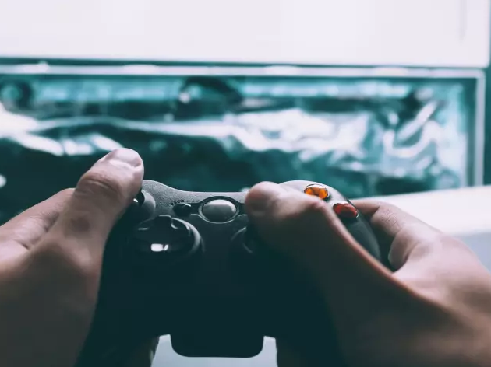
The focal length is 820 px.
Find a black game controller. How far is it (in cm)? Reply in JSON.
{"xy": [207, 281], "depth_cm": 45.4}
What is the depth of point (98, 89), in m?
0.649
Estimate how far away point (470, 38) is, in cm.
63.2
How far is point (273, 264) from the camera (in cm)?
45.2
